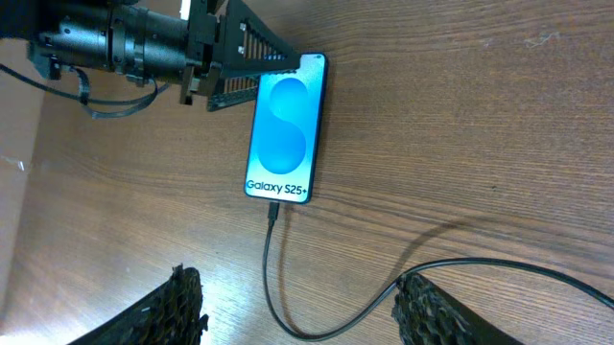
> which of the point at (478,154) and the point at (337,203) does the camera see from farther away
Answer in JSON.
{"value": "point at (337,203)"}
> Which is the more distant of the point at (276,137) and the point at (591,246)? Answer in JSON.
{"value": "point at (276,137)"}
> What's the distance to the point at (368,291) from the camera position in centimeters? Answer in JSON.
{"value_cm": 27.7}
